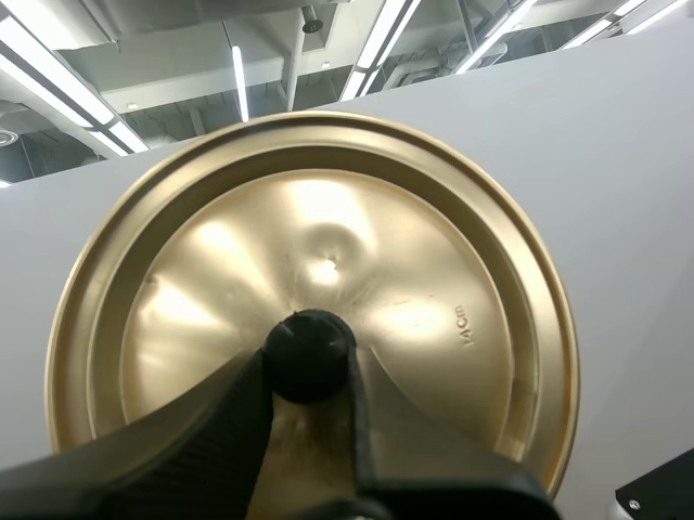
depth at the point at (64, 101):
2.03 m
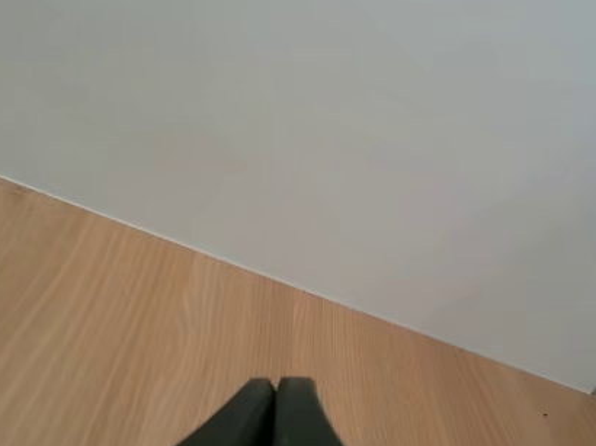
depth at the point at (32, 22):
0.37 m
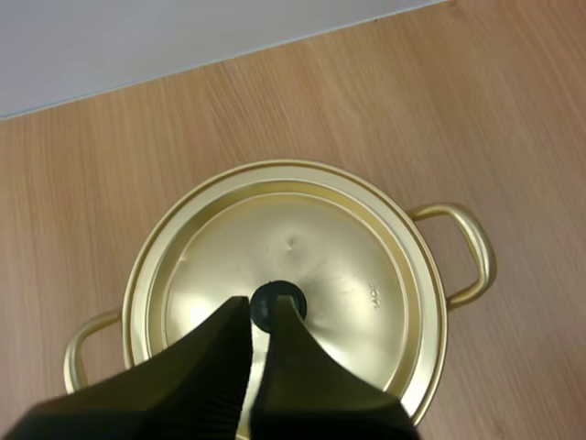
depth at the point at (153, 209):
0.28 m
